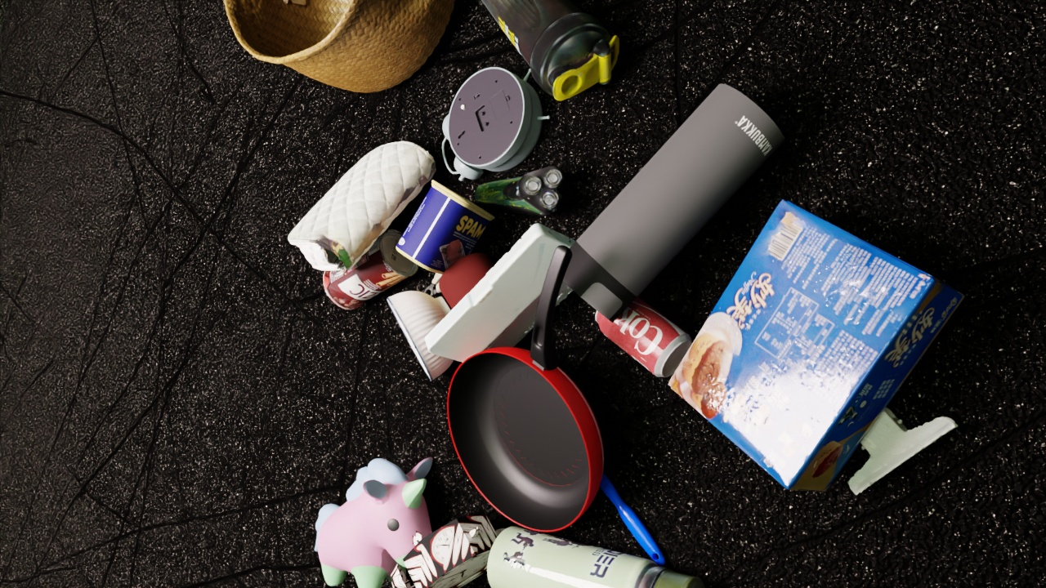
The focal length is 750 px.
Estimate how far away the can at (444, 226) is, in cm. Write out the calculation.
Edge pixels: (463, 197), (422, 268)
Real size parallel to the image plane ≈ 10.0 cm
Apparent size = √((463 − 422)² + (268 − 197)²) = 82 px
Distance = focal length × real size ÷ apparent size = 750 × 10.0 ÷ 82 = 91.5 cm
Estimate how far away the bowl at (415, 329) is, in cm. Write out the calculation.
Edge pixels: (400, 292), (442, 374)
Real size parallel to the image plane ≈ 11.7 cm
Apparent size = √((442 − 400)² + (374 − 292)²) = 92 px
Distance = focal length × real size ÷ apparent size = 750 × 11.7 ÷ 92 = 95.4 cm
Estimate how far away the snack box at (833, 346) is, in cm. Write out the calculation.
Edge pixels: (876, 247), (743, 452)
Real size parallel to the image plane ≈ 21.5 cm
Apparent size = √((876 − 743)² + (452 − 247)²) = 244 px
Distance = focal length × real size ÷ apparent size = 750 × 21.5 ÷ 244 = 66.1 cm
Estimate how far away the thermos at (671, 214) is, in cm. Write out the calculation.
Edge pixels: (758, 105), (581, 295)
Real size parallel to the image plane ≈ 25.3 cm
Apparent size = √((758 − 581)² + (295 − 105)²) = 260 px
Distance = focal length × real size ÷ apparent size = 750 × 25.3 ÷ 260 = 73.0 cm
